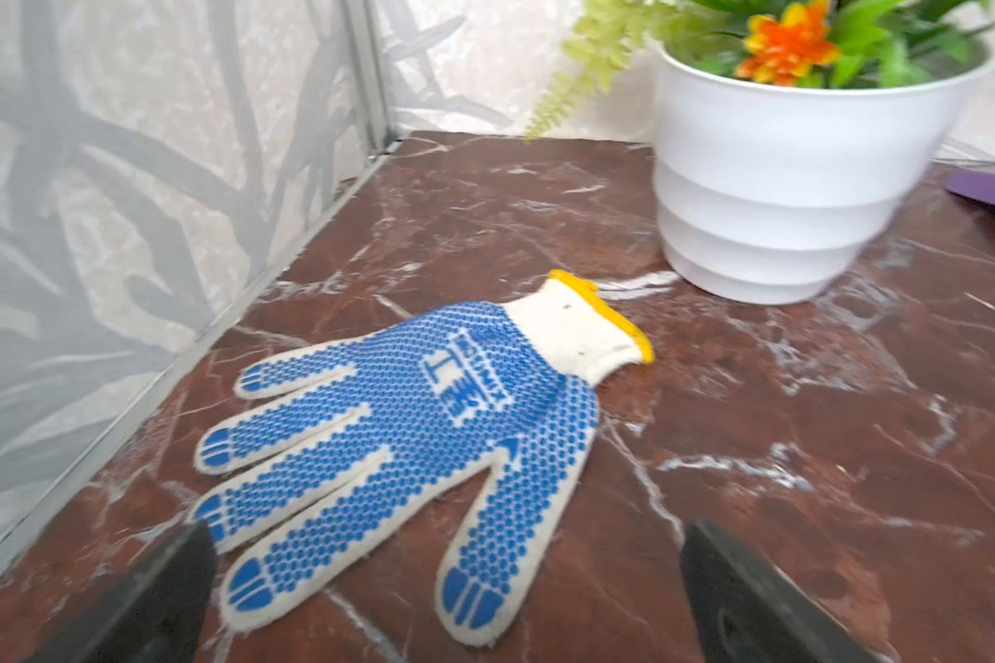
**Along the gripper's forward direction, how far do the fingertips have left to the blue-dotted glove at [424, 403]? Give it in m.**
0.122 metres

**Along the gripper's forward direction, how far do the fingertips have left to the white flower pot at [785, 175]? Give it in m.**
0.141 metres

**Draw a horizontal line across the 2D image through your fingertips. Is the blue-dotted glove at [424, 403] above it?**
yes

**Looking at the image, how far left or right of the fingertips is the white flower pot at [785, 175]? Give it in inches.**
5.7 inches right

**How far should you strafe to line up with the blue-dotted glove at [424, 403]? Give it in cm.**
1.2 centimetres left

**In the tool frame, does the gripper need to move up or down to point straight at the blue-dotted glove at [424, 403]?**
down

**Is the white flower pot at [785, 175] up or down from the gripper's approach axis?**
up

